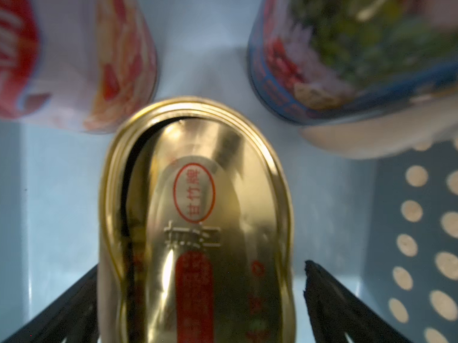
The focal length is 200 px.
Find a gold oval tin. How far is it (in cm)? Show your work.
Position in the image: (194, 275)
Opposite edges: (100, 219), (292, 219)
Apparent size = 292 - 100 = 192 px
Physical size: about 6.6 cm
Distance from the camera = focal length * physical size / apparent size = 200 * 6.6 / 192 = 6.9 cm
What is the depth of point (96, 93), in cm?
6.2
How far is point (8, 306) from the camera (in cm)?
10.7
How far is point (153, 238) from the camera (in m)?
0.072
